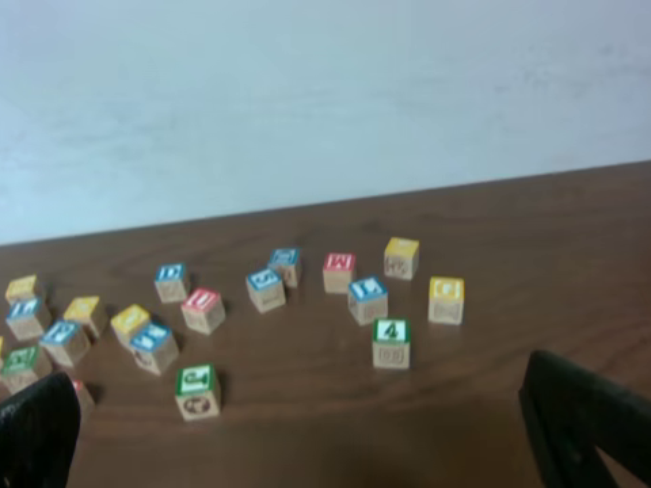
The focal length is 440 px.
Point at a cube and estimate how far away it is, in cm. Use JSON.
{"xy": [446, 286], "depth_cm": 41.1}
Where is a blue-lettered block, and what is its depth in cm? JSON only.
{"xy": [153, 344], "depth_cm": 39.7}
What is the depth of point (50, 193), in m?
0.623
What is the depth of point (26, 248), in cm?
64.4
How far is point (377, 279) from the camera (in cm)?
43.3
